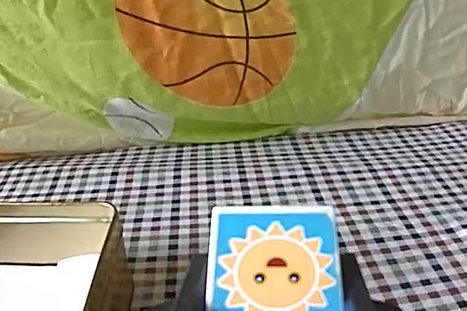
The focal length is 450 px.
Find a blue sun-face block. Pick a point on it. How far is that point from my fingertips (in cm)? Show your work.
Where the fingertips would meet: pixel (271, 271), depth ≈ 13.1 cm
Blue sun-face block: pixel (275, 280), depth ≈ 10.0 cm
Ahead = object depth - fingertip depth = 10.0 - 13.1 = -3.1 cm
Right of the fingertips ≈ 0.1 cm
Down from the fingertips ≈ -0.6 cm
Distance = sqrt(ahead^2 + right^2 + down^2) = sqrt((-3.1)^2 + 0.1^2 + (-0.6)^2) = 3.2 cm
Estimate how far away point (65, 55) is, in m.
0.345
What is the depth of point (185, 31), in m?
0.359
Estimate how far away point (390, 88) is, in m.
0.438
